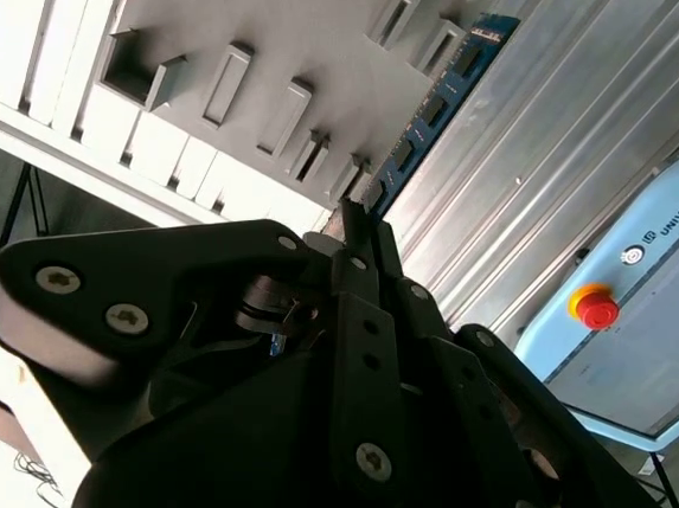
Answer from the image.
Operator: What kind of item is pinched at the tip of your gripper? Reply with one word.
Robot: Board
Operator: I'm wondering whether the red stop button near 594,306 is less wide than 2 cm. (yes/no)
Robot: No
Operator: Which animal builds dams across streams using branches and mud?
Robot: The beaver
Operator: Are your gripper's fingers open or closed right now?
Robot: They are closed around the end of a thin circuit board.
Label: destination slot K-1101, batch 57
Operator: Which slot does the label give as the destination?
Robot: K-1101
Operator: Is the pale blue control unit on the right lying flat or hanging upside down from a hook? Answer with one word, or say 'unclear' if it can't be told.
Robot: Unclear
